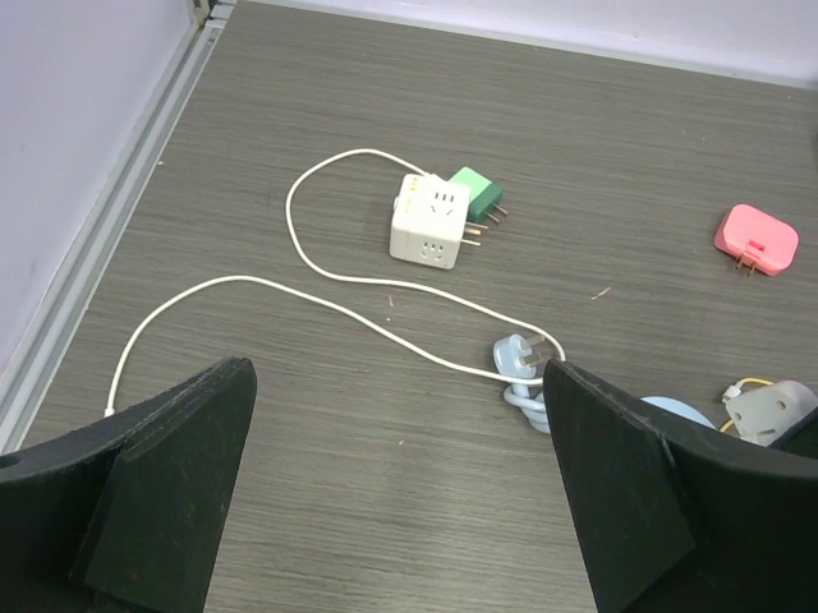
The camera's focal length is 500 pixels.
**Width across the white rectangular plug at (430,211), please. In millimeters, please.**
57 mm

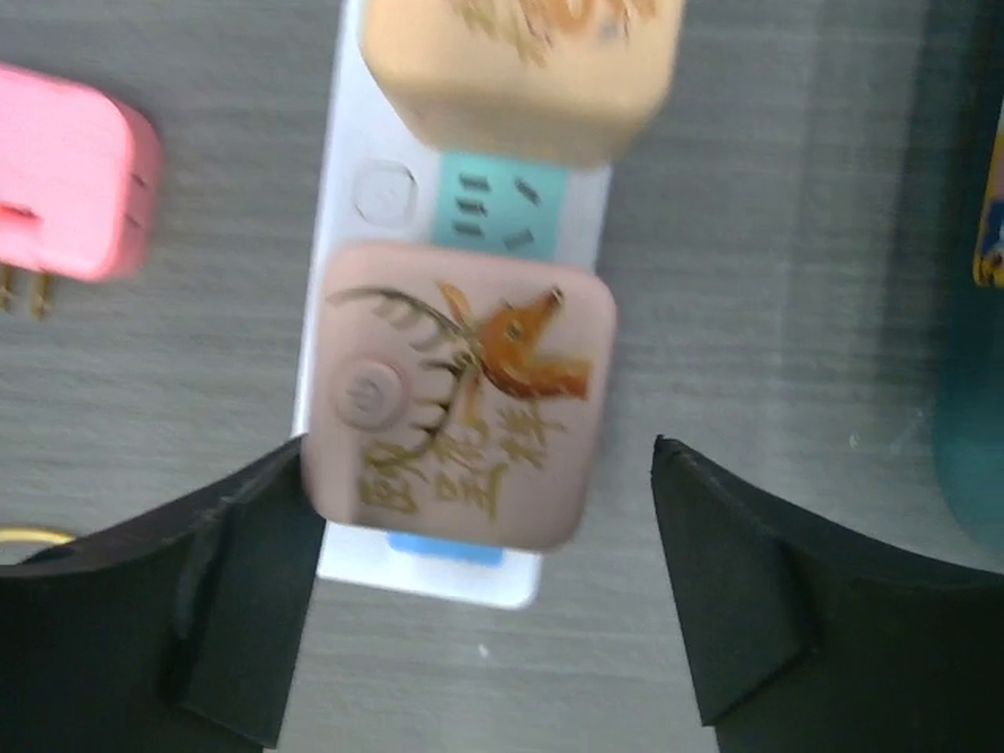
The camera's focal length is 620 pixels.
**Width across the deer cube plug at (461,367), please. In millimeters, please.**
54 mm

